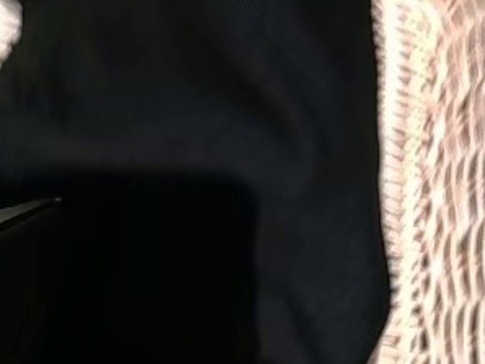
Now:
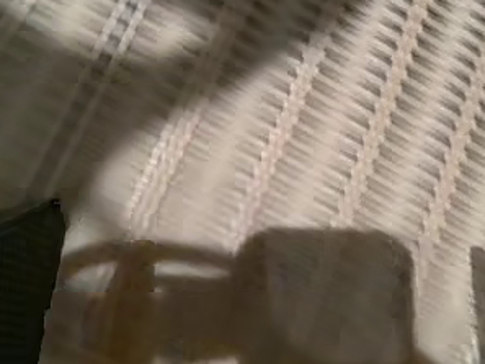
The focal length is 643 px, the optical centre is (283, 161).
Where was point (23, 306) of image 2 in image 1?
on the gripper
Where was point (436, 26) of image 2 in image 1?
hidden
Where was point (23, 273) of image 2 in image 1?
on the gripper
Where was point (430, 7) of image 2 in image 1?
out of view
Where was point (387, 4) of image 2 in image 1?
out of view
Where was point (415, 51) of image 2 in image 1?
out of view
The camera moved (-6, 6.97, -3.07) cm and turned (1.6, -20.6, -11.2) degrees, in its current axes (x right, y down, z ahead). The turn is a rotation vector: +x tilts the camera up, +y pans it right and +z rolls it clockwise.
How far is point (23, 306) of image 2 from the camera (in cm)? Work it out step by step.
Match in image 1: it moves with the camera, so can't triangulate
Depth ≈ 9.2 cm
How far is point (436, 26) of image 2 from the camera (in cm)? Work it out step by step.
Match in image 1: hidden, so can't triangulate
Depth ≈ 19.4 cm
